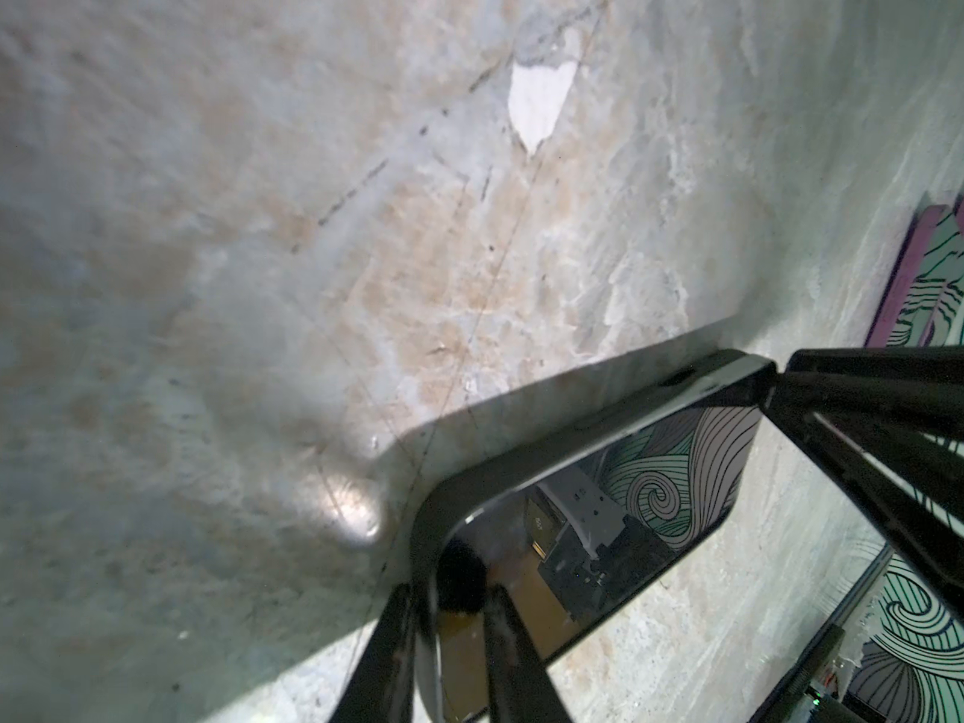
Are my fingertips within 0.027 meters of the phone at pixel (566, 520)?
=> No
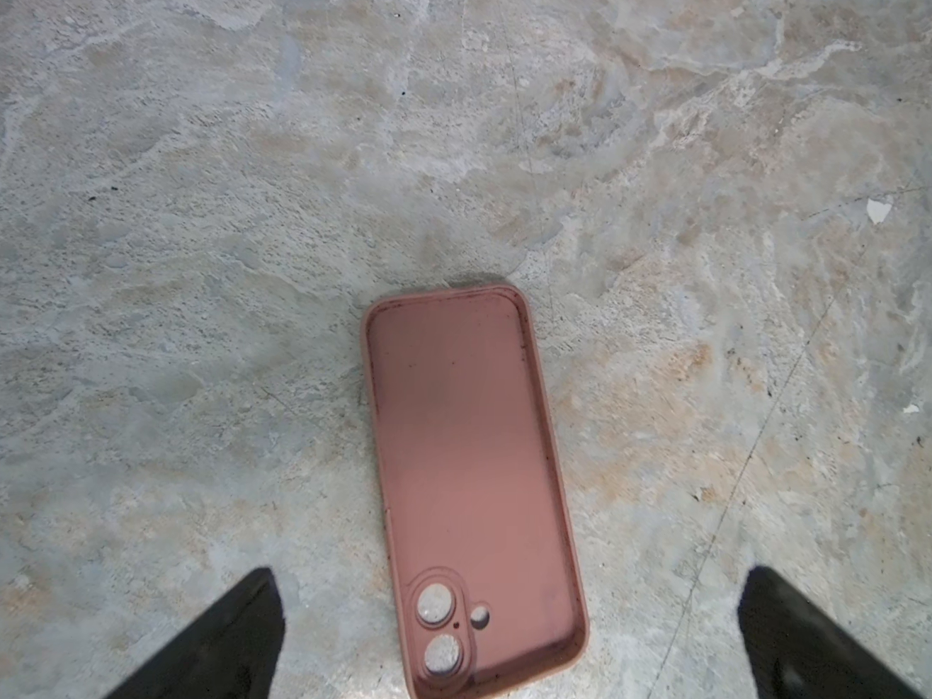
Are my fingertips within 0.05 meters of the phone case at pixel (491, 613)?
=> No
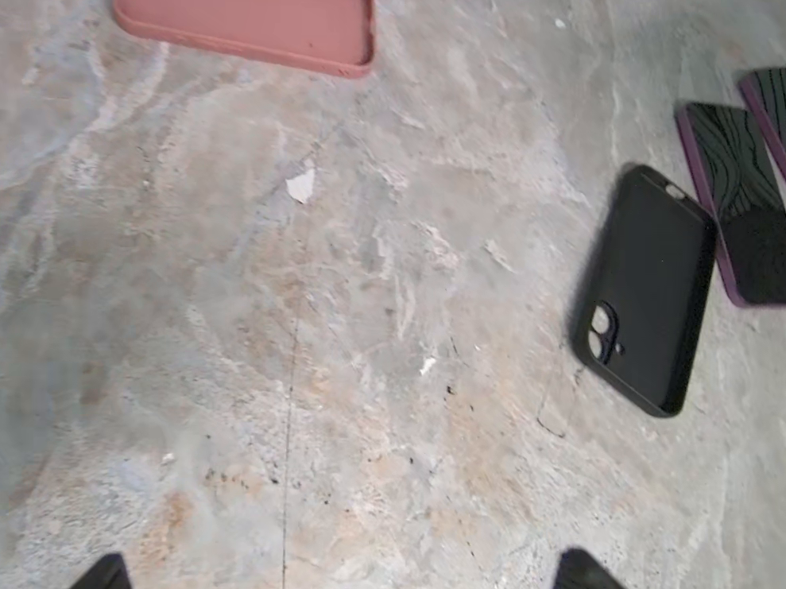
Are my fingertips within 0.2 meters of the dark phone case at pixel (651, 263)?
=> No
